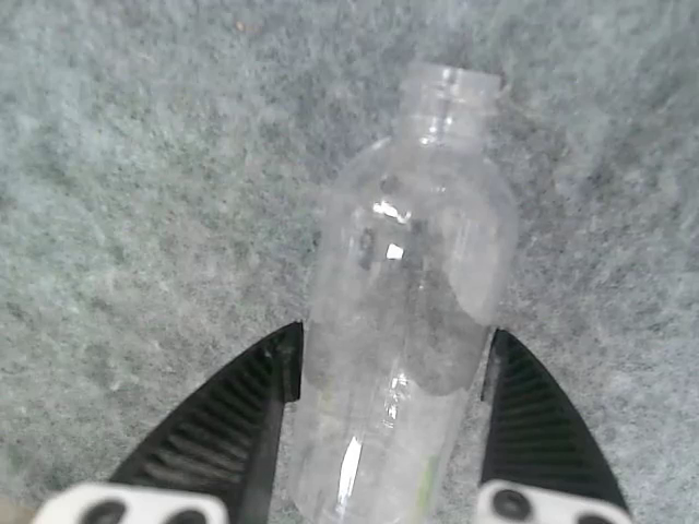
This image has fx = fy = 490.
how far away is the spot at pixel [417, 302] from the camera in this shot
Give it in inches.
4.9 inches

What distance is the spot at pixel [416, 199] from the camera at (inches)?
4.5 inches

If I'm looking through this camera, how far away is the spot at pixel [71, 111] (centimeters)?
12.2 centimeters

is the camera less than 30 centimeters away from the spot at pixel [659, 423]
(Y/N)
Y

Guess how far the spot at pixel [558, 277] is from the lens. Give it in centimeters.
13.9 centimeters

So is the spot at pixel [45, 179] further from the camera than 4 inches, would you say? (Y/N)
Y

